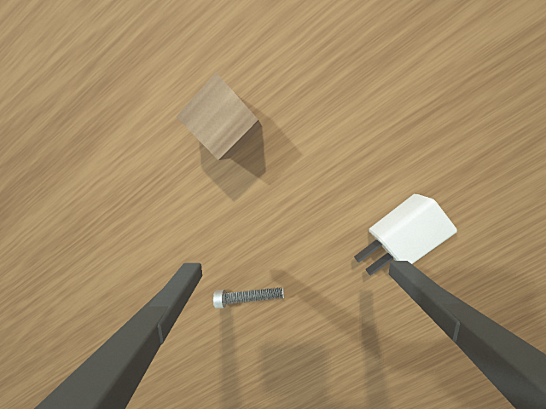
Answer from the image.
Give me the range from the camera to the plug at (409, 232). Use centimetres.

About 12.4 cm

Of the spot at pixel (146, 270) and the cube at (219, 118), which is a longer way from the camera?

The spot at pixel (146, 270)

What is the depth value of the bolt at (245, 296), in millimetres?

About 149 mm

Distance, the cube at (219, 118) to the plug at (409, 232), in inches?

About 4.8 in

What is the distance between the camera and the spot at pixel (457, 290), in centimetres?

About 15.5 cm

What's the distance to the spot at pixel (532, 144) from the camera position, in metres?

About 0.130 m

